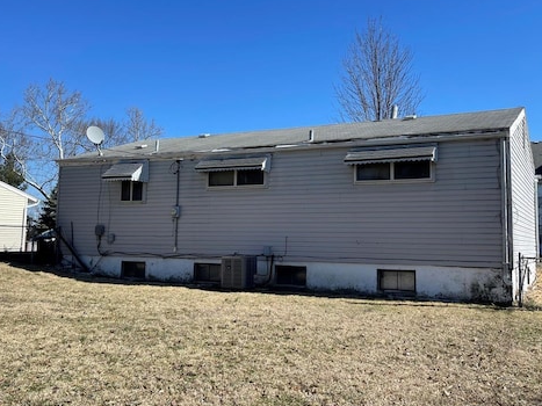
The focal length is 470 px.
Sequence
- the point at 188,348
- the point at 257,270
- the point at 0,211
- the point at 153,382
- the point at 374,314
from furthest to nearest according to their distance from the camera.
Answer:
the point at 0,211 → the point at 257,270 → the point at 374,314 → the point at 188,348 → the point at 153,382

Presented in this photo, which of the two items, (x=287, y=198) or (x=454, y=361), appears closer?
(x=454, y=361)

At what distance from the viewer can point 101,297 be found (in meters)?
9.56

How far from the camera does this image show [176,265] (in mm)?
12680

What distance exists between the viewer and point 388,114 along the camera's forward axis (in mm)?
22714

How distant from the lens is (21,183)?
101ft

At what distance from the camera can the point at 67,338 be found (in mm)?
6125

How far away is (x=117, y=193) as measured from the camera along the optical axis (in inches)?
535

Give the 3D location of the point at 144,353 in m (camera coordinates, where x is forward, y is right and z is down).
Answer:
(5.45, -1.43, 1.71)

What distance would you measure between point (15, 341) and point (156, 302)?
3.28m

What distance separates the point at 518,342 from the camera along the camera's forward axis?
598 centimetres

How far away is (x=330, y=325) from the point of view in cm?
695

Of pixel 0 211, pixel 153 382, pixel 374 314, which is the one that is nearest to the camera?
pixel 153 382

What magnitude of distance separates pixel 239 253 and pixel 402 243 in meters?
4.07

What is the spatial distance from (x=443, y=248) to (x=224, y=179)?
18.7 feet

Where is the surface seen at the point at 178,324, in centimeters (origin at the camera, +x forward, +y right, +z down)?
(699, -136, 177)

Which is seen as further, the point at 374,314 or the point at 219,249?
the point at 219,249

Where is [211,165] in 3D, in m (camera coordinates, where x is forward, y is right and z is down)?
(12.05, -1.52, -0.98)

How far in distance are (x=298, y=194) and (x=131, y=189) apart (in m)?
5.10

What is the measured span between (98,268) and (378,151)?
872 centimetres

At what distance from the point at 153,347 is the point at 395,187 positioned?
649 centimetres

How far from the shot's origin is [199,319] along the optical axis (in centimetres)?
735

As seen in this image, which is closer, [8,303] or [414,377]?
[414,377]
